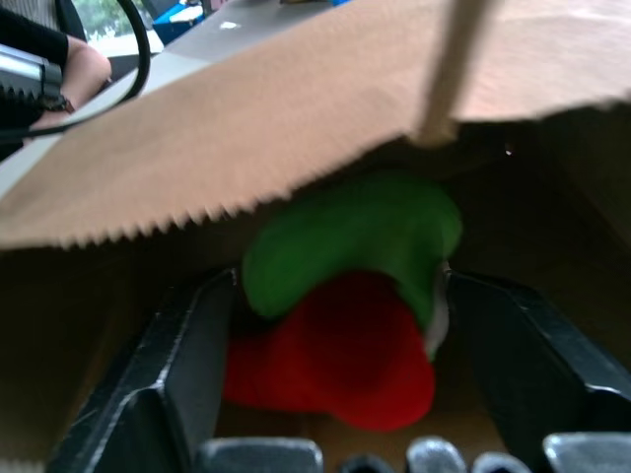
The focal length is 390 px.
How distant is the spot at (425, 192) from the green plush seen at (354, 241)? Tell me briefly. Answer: About 1.0 inches.
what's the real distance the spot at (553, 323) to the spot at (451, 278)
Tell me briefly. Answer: My estimate is 1.4 inches.
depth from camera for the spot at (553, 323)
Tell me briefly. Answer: 2.6 inches.
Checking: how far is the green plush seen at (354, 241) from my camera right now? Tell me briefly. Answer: About 4.4 inches.
